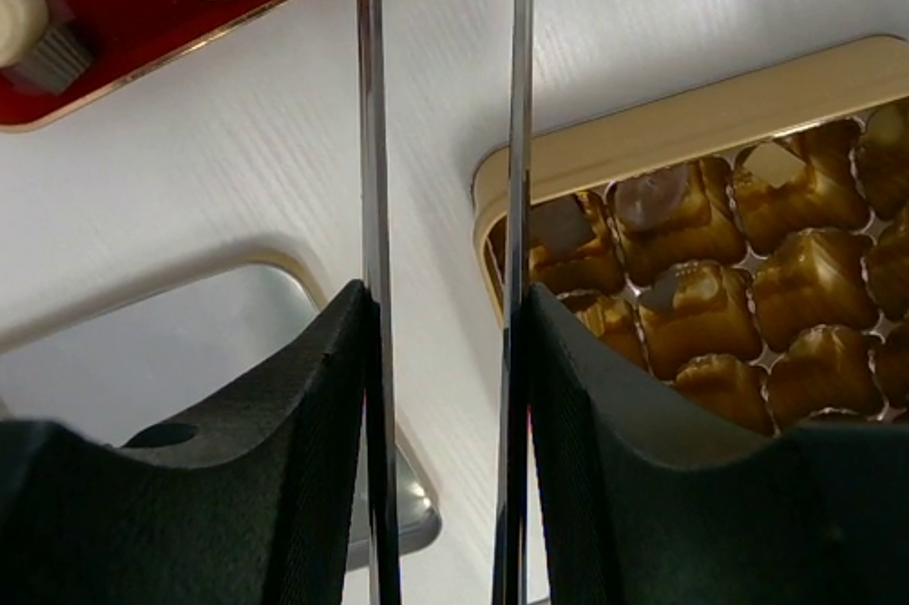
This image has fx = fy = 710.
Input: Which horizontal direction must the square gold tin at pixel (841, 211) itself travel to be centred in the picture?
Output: Left.
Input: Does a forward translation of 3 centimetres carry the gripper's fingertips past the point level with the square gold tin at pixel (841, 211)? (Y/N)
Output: N.
